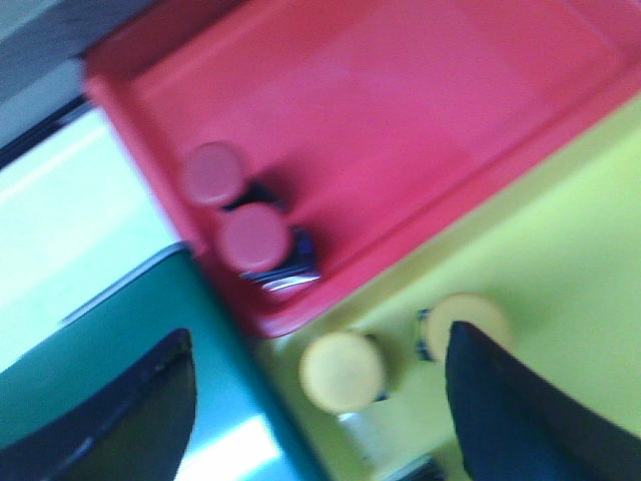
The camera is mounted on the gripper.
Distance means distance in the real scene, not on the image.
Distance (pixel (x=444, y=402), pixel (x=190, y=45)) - 312 millimetres
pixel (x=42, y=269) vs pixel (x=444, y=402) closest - Pixel (x=444, y=402)
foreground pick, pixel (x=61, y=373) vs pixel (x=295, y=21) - Pixel (x=61, y=373)
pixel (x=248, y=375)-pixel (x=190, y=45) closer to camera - Pixel (x=248, y=375)
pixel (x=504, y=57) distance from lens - 337 millimetres
